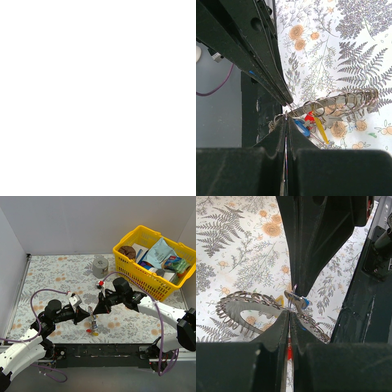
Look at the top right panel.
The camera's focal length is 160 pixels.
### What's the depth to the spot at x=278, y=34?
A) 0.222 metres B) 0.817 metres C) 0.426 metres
C

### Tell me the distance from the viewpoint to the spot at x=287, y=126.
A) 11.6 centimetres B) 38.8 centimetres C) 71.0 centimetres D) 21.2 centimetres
A

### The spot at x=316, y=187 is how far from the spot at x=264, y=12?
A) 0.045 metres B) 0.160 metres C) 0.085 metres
B

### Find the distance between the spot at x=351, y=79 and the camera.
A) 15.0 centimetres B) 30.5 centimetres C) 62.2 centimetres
B

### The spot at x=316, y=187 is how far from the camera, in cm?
2.9 centimetres

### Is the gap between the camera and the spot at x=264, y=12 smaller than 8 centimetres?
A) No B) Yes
A

